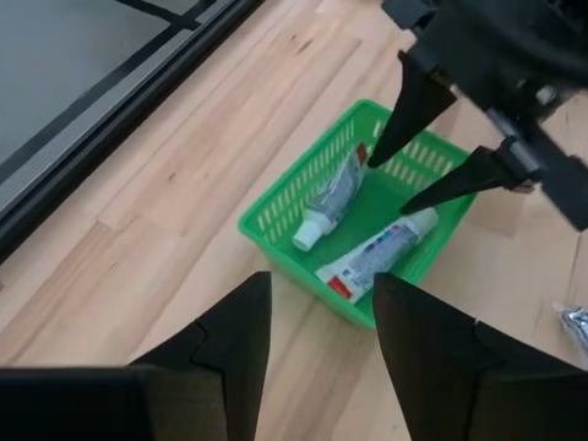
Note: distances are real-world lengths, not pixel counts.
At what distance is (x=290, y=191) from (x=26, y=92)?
1.82 metres

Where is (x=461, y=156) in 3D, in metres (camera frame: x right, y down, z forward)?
(0.121, -0.047, 0.288)

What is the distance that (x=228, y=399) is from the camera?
6.2cm

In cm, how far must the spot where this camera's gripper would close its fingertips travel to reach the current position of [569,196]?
15.1

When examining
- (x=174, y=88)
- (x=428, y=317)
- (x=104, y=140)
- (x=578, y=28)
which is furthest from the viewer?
(x=174, y=88)

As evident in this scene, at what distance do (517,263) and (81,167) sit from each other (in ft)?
1.20

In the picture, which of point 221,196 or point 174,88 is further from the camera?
point 174,88

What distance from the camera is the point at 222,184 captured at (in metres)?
0.34

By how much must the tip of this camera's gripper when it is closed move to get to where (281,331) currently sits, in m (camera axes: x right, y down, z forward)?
(-0.018, 0.058, 0.167)

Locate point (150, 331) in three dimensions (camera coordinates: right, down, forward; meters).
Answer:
(-0.101, 0.078, 0.275)

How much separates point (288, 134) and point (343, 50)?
0.449ft

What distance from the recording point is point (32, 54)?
1.75 meters

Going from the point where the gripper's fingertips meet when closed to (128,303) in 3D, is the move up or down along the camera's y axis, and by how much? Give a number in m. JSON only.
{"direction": "down", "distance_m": 0.040}

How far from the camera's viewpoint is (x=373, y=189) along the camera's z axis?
337 millimetres

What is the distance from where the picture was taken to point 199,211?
32.6cm

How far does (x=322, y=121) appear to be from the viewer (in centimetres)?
38.1

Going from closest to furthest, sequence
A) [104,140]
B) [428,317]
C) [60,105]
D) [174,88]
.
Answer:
[428,317]
[104,140]
[174,88]
[60,105]

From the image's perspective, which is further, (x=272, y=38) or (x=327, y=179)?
(x=272, y=38)

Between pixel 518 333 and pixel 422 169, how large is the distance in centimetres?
13.8

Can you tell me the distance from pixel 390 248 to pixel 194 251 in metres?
0.15

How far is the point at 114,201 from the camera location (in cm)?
32.9

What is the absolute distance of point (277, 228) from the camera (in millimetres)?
296

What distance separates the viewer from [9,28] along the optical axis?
6.025 feet

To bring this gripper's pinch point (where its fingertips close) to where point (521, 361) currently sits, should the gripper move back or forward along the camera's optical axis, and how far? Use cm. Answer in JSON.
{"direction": "back", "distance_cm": 5.0}

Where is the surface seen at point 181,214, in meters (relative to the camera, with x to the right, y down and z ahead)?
(-0.092, -0.005, 0.324)

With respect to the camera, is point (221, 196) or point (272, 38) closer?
point (221, 196)

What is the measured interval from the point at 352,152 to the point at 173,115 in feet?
0.59
